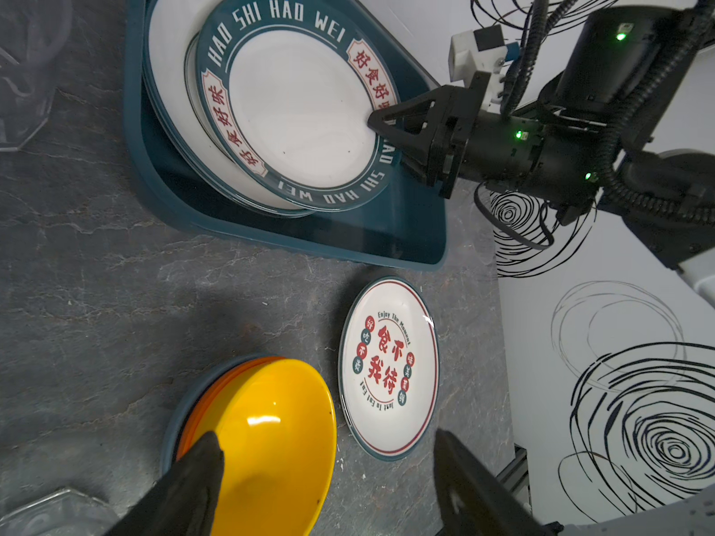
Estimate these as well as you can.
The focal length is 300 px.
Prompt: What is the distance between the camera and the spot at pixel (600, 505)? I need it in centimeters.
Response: Its depth is about 62.7 centimeters.

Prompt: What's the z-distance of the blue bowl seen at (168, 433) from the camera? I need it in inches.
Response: Roughly 6.7 inches from the viewpoint.

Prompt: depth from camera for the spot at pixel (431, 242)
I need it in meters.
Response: Roughly 0.409 meters from the viewpoint.

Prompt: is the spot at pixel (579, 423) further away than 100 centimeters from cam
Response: nope

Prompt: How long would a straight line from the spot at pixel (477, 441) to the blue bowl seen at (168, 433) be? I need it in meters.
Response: They're about 0.536 meters apart.

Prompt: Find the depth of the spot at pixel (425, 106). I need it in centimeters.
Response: The depth is 29.9 centimeters.

